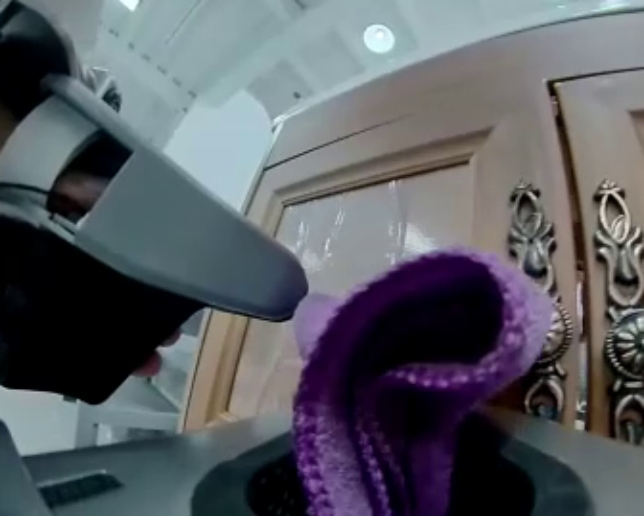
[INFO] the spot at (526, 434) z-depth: 5.9 cm.
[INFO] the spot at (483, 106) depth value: 14.8 cm.
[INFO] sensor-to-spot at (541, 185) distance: 10.7 cm.
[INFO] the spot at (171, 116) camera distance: 352.3 cm.
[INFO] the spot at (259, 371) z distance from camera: 20.7 cm.
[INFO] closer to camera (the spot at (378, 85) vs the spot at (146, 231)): The spot at (146, 231).
